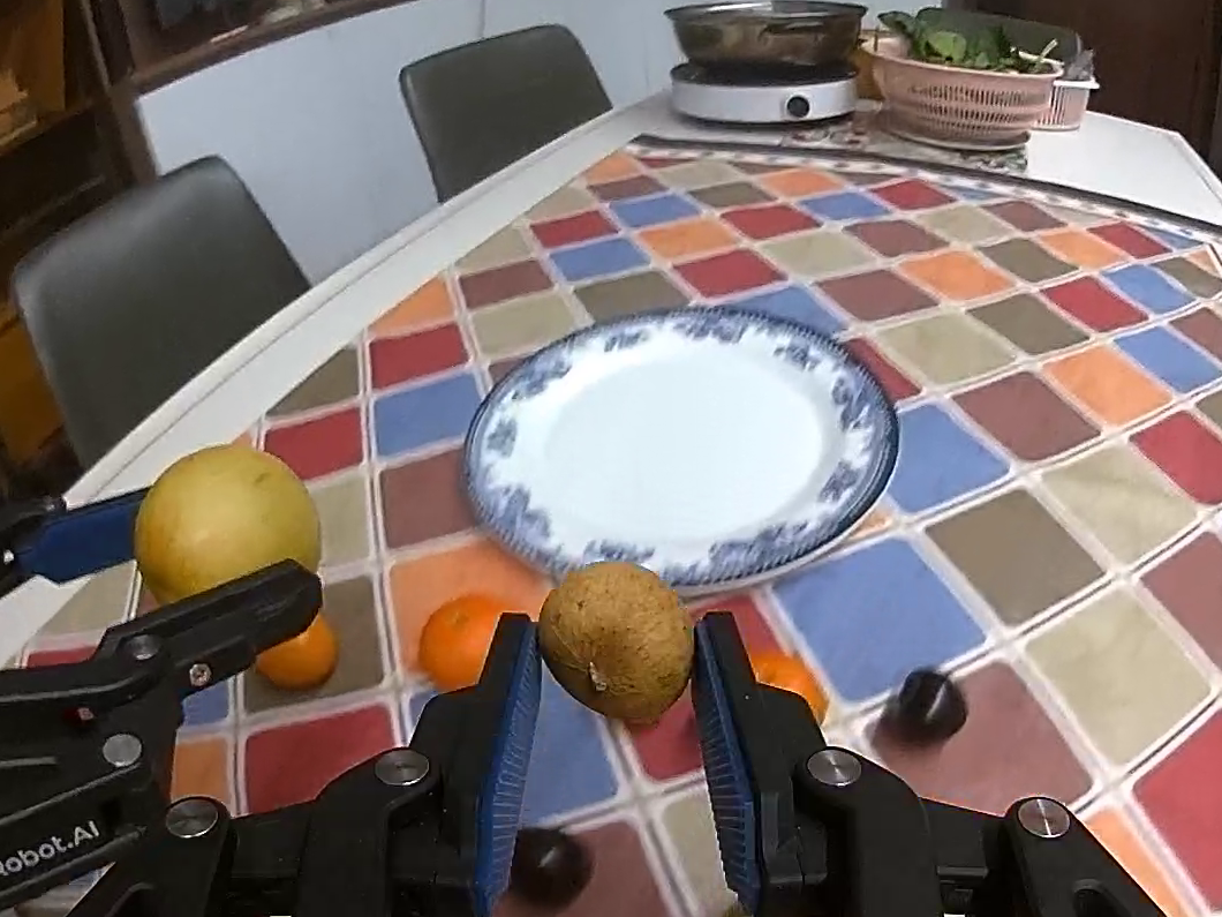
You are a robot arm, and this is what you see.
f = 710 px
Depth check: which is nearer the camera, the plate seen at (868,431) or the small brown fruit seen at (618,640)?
The small brown fruit
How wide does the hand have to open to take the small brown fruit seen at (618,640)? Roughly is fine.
1 inch
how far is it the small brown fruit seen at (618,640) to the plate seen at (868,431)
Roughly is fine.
10 inches
